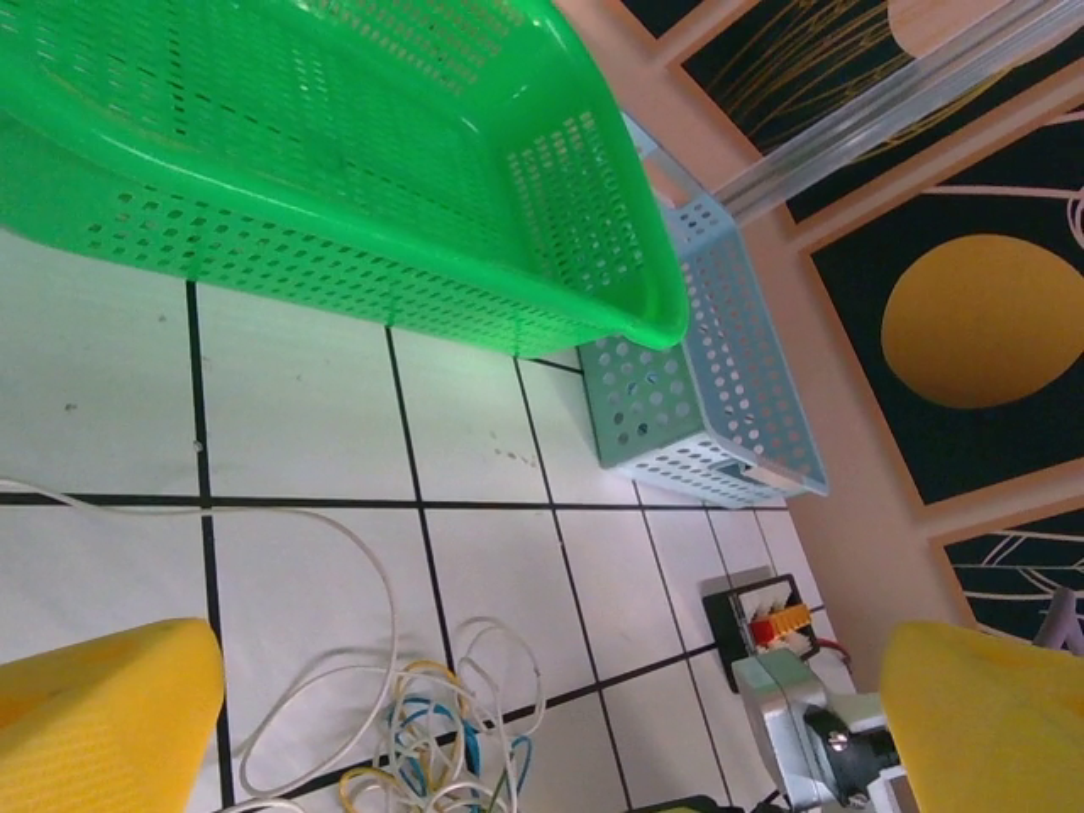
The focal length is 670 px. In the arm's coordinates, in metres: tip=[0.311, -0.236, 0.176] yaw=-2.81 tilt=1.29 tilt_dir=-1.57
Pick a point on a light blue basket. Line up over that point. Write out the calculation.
Light blue basket: pixel (702, 419)
Spot straight below the gripper: (83, 792)
Offset right in the image ≈ 0.222 m
Offset up in the image ≈ 0.212 m
Image right, in the arm's axes = (cos(yaw), sin(yaw)) = (cos(-2.81), sin(-2.81)) = (-0.946, -0.326)
Image up, in the arm's axes = (-sin(yaw), cos(yaw)) = (0.326, -0.946)
Move = offset right * image right + offset up * image up = 0.222 * (-0.946, -0.326) + 0.212 * (0.326, -0.946) = (-0.141, -0.273) m
Goal = tip + move = (0.311, -0.236) + (-0.141, -0.273) = (0.170, -0.509) m
Distance to move = sqrt((-0.141)^2 + (-0.273)^2) = 0.307 m
Lined up before the move (within 0.02 m)? 0.307 >= 0.02, so no
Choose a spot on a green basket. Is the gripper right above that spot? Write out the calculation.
Green basket: pixel (419, 165)
Spot straight below the gripper: (83, 792)
Offset right in the image ≈ 0.047 m
Offset up in the image ≈ 0.349 m
Image right, in the arm's axes = (cos(yaw), sin(yaw)) = (cos(-2.81), sin(-2.81)) = (-0.946, -0.326)
Image up, in the arm's axes = (-sin(yaw), cos(yaw)) = (0.326, -0.946)
Move = offset right * image right + offset up * image up = 0.047 * (-0.946, -0.326) + 0.349 * (0.326, -0.946) = (0.069, -0.345) m
Goal = tip + move = (0.311, -0.236) + (0.069, -0.345) = (0.380, -0.581) m
Distance to move = sqrt(0.069^2 + (-0.345)^2) = 0.352 m
Lined up (within 0.02 m)? 0.352 >= 0.02, so no
